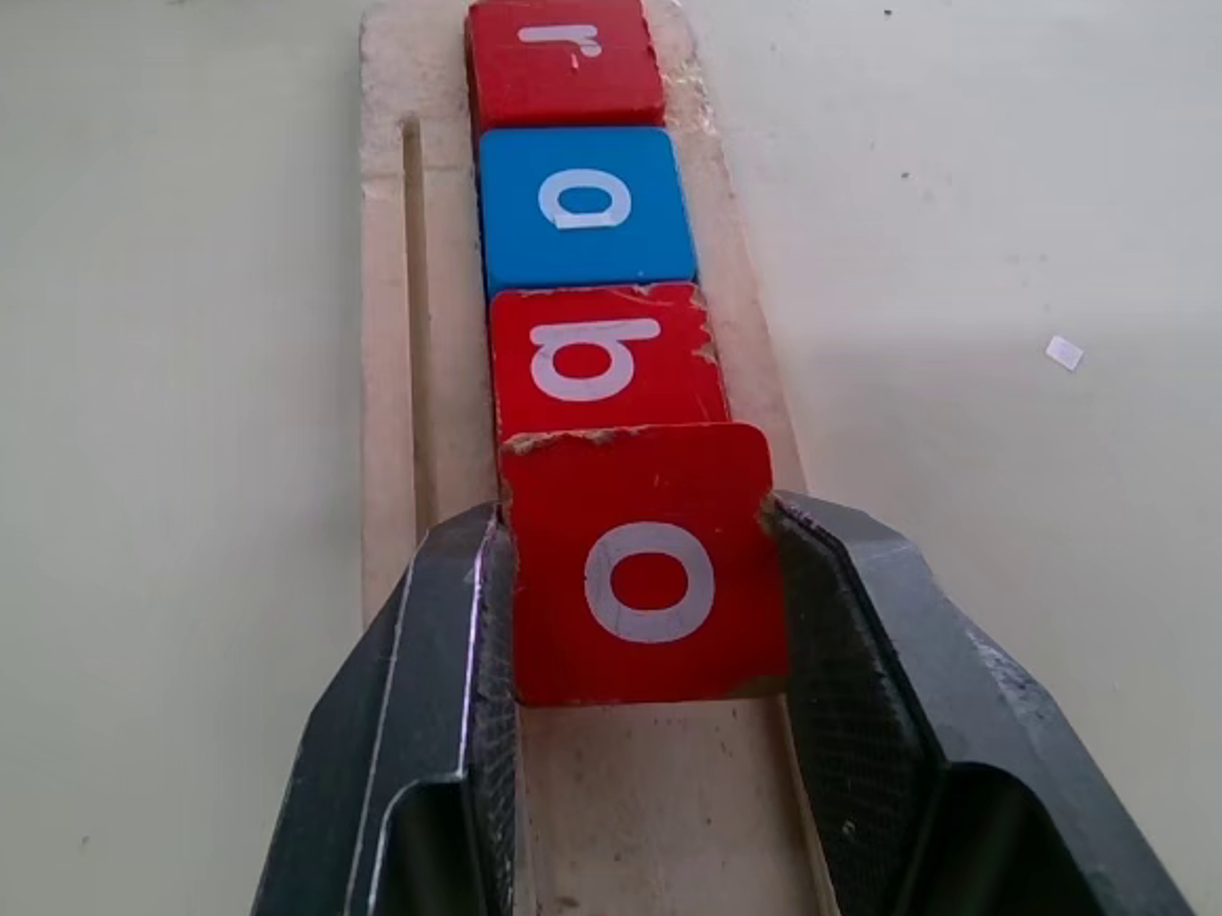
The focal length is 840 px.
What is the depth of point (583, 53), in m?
0.14
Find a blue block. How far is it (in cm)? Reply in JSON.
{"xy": [558, 224], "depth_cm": 12.8}
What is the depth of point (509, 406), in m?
0.11
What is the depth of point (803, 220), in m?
0.15
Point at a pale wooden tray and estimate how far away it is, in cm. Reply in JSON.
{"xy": [670, 868], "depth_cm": 9.5}
